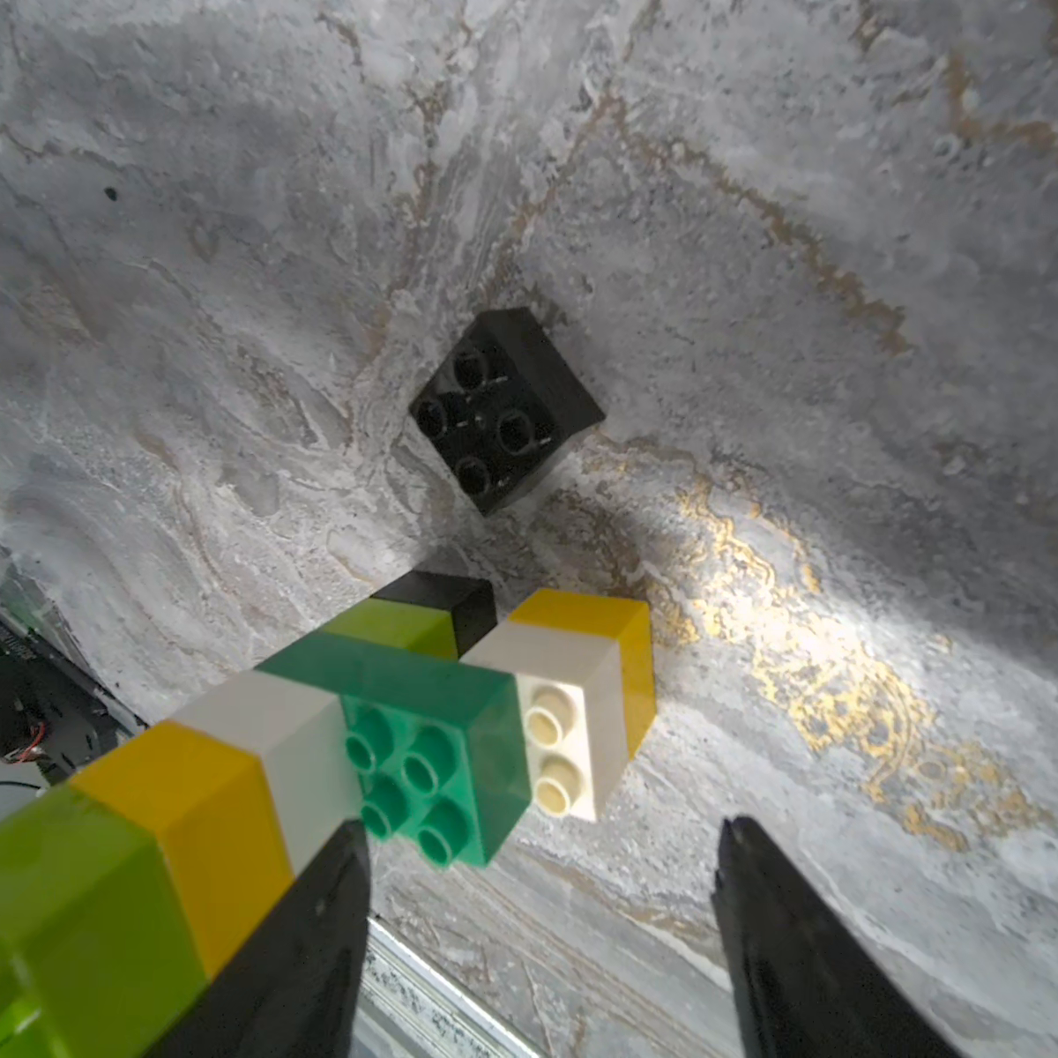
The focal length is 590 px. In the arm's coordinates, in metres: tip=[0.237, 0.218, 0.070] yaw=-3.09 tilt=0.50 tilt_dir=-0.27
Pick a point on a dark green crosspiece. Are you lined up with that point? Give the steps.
Dark green crosspiece: pixel (435, 733)
Where the gripper would land: (648, 699)
Offset right in the image ≈ -0.029 m
Offset up in the image ≈ 0.007 m (measured parallel to the ground, though from here the point appears below the landing spot)
Image right, in the arm's axes = (cos(yaw), sin(yaw)) = (cos(-3.09), sin(-3.09)) = (-0.999, -0.052)
Image up, in the arm's axes = (-sin(yaw), cos(yaw)) = (0.052, -0.999)
Move = offset right × image right + offset up × image up = -0.029 × (-0.999, -0.052) + 0.007 × (0.052, -0.999) = (0.029, -0.005) m
New position = tip + move = (0.237, 0.218) + (0.029, -0.005) = (0.266, 0.213) m
Distance to move = √(0.029² + (-0.005)²) = 0.029 m
Lined up (within 0.02 m)? 0.029 ≥ 0.02, so no
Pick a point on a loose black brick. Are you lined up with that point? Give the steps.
Loose black brick: pixel (505, 420)
Where the gripper would land: (648, 699)
Offset right in the image ≈ -0.034 m
Offset up in the image ≈ 0.057 m
Image right, in the arm's axes = (cos(yaw), sin(yaw)) = (cos(-3.09), sin(-3.09)) = (-0.999, -0.052)
Image up, in the arm's axes = (-sin(yaw), cos(yaw)) = (0.052, -0.999)
Move = offset right × image right + offset up × image up = -0.034 × (-0.999, -0.052) + 0.057 × (0.052, -0.999) = (0.037, -0.055) m
New position = tip + move = (0.237, 0.218) + (0.037, -0.055) = (0.274, 0.163) m
Distance to move = √(0.037² + (-0.055)²) = 0.066 m
Lined up (within 0.02 m)? 0.066 ≥ 0.02, so no
